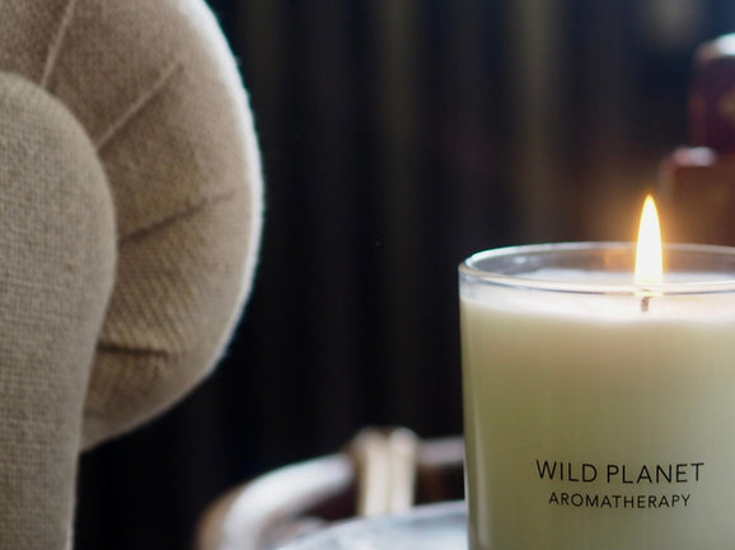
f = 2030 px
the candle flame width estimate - 6 mm
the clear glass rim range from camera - 522 mm
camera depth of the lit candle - 455 mm
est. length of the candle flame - 22 mm
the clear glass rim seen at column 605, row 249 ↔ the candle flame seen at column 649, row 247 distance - 44 mm
